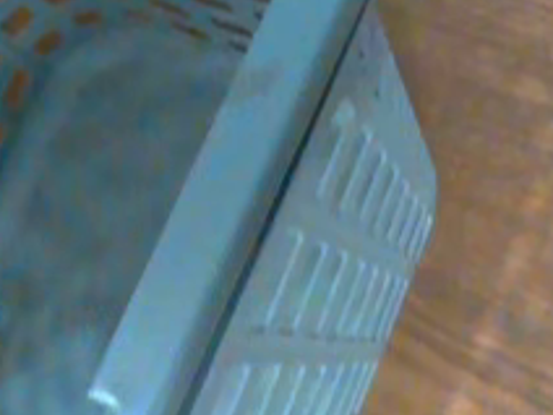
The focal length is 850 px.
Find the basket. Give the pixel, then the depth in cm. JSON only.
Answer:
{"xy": [290, 61], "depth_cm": 15.1}

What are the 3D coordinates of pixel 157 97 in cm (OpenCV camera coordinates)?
(-5.9, -5.7, 46.4)

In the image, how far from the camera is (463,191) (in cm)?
42.6

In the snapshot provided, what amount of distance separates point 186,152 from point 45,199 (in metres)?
0.080

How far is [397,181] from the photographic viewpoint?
31.4 centimetres

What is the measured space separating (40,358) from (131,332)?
33.0cm

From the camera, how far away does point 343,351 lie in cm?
32.1

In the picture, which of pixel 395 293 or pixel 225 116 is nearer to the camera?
pixel 225 116

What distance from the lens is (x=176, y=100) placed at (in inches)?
18.11

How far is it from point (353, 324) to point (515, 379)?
0.117 metres

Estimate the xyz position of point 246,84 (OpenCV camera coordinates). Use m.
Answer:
(-0.005, -0.022, 0.153)

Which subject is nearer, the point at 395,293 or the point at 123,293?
the point at 395,293

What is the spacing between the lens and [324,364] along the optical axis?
301 mm

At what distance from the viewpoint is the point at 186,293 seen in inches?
5.83

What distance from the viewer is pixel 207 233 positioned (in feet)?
0.489

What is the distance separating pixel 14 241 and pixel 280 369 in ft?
0.855

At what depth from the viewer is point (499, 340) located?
40.3 cm
